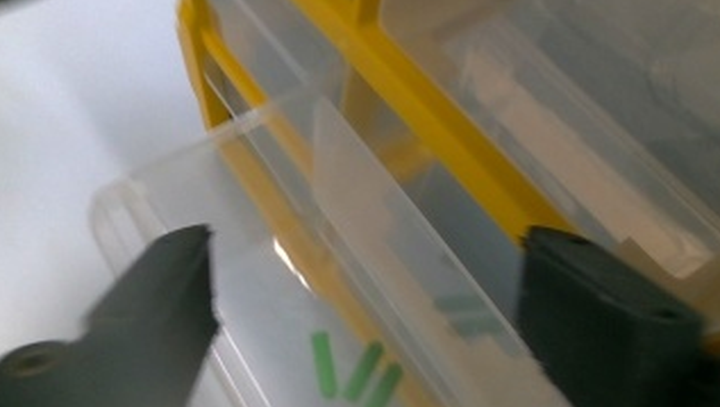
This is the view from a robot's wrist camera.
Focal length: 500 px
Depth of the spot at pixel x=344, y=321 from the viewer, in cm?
About 31.8 cm.
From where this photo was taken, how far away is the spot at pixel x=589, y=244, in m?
About 0.091 m.
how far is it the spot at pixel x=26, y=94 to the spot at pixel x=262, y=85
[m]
About 0.260 m.
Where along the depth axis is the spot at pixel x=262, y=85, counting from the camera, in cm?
About 24.2 cm.
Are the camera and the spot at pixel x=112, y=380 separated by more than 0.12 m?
No.
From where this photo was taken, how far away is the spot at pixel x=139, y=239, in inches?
About 5.0 in.
